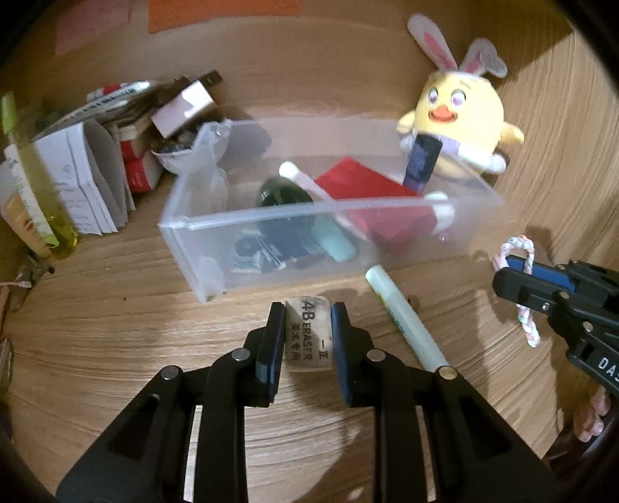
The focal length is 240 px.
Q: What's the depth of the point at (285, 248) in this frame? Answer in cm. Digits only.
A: 14.3
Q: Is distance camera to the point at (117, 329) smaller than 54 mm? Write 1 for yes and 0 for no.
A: 0
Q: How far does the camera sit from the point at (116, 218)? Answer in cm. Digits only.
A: 19.8
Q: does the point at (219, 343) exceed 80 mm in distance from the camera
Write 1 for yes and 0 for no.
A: 1
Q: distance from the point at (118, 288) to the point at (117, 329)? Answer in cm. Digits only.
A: 4.2
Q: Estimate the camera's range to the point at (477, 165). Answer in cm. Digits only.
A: 23.3
